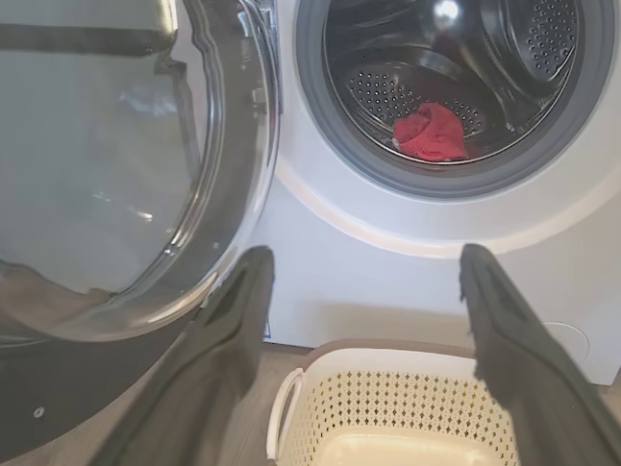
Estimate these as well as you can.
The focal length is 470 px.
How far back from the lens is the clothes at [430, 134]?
55.8 centimeters
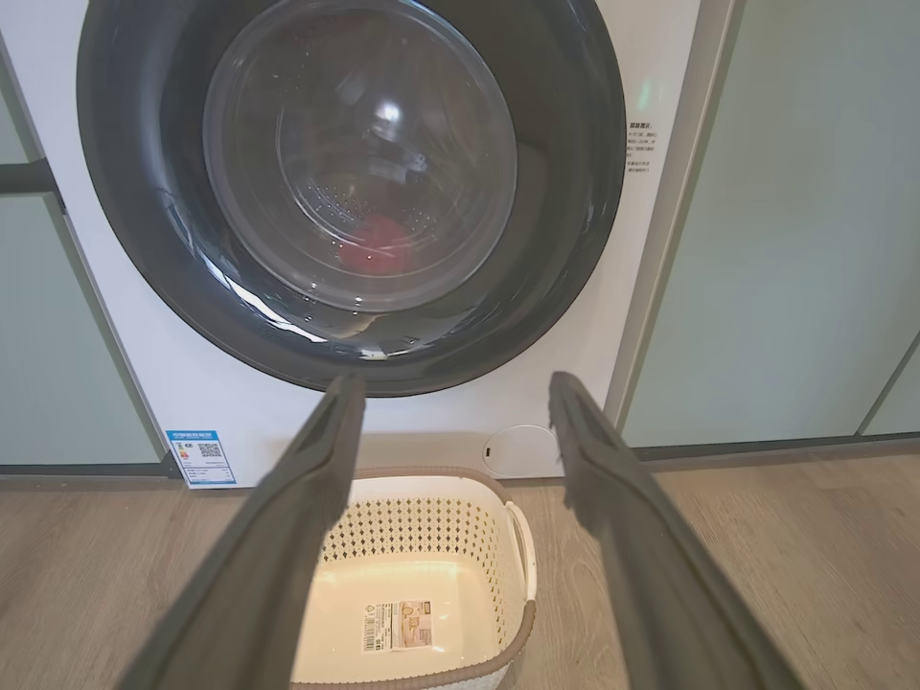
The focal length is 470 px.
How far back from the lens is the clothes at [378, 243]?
51.0 centimeters
